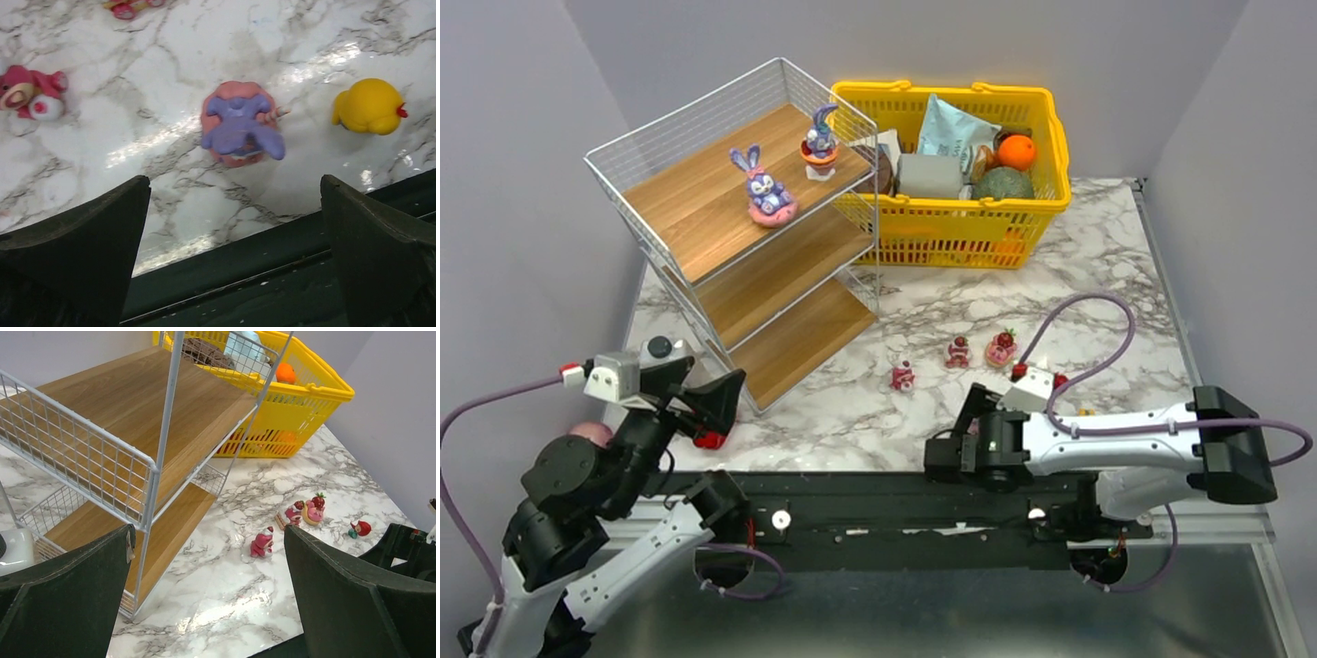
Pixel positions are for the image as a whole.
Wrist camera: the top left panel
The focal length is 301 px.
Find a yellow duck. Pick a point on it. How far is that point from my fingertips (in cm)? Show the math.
Where the fingertips would meet: pixel (234, 184), depth: about 14.9 cm
Yellow duck: pixel (368, 105), depth: about 18.0 cm
Ahead = object depth - fingertip depth = 18.0 - 14.9 = 3.1 cm
Right of the fingertips: about 7.9 cm
Down from the fingertips: about -4.3 cm
Straight-line distance = sqrt(ahead^2 + right^2 + down^2) = sqrt(3.1^2 + 7.9^2 + (-4.3)^2) = 9.5 cm
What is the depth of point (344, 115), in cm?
19.7
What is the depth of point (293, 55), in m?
0.234
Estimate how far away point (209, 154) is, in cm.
24.2
